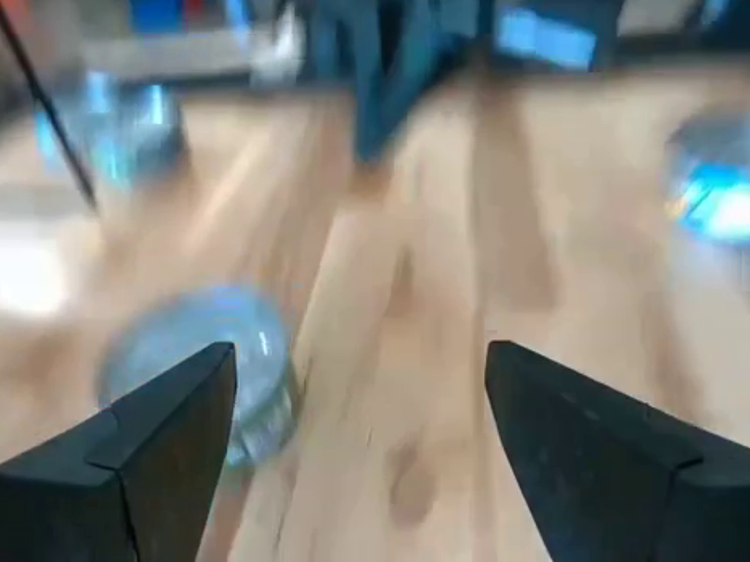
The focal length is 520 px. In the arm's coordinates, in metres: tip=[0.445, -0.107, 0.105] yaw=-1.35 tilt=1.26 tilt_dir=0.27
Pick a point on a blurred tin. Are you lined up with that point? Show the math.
Blurred tin: pixel (185, 329)
Going straight down, the gripper lands: below the picture
Offset right in the picture ~ -0.082 m
Offset up in the picture ~ 0.094 m
Picture right, in the arm's axes = (cos(yaw), sin(yaw)) = (cos(-1.35), sin(-1.35)) = (0.219, -0.976)
Picture up, in the arm's axes = (-sin(yaw), cos(yaw)) = (0.976, 0.219)
Move = offset right * picture right + offset up * picture up = -0.082 * (0.219, -0.976) + 0.094 * (0.976, 0.219) = (0.074, 0.101) m
New position = tip + move = (0.445, -0.107) + (0.074, 0.101) = (0.519, -0.006) m
Distance to move = sqrt(0.074**2 + 0.101**2) = 0.125 m
Lined up (within 0.02 m)? 0.125 >= 0.02, so no
